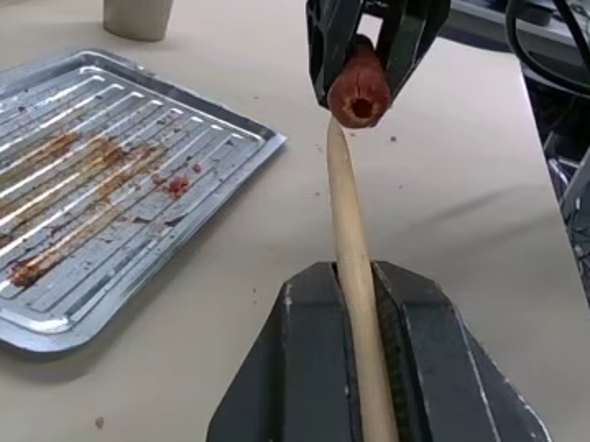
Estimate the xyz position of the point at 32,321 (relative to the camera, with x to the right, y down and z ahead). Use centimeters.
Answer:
(-8.7, 3.3, 21.4)

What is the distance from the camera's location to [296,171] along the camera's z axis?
0.367 meters

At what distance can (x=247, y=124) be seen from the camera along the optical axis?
38.9 cm

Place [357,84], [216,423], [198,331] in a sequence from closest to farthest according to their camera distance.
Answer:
[216,423], [357,84], [198,331]

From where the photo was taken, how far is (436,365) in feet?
0.228

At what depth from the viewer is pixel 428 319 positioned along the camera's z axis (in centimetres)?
7.6

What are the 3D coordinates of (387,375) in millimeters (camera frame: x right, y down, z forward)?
(10, 18, 74)

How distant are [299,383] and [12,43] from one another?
1.431ft

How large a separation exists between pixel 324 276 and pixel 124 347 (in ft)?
0.491

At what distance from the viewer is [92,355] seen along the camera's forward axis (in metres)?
0.213

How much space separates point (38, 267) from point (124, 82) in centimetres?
19.2

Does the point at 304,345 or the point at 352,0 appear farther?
the point at 352,0

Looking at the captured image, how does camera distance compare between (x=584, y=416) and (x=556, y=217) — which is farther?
(x=556, y=217)

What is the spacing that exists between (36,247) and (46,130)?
0.100 meters

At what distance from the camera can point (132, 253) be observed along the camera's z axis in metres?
0.257

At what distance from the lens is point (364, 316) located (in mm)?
84

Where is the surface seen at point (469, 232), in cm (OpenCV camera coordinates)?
(9.6, 0.7, 35.9)

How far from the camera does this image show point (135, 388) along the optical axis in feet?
0.680

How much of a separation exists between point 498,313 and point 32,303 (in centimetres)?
20.0

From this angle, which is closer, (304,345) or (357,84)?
(304,345)

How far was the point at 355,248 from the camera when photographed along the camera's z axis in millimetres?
103

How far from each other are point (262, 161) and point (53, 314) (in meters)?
0.162

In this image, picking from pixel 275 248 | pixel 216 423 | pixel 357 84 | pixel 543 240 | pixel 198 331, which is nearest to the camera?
pixel 216 423
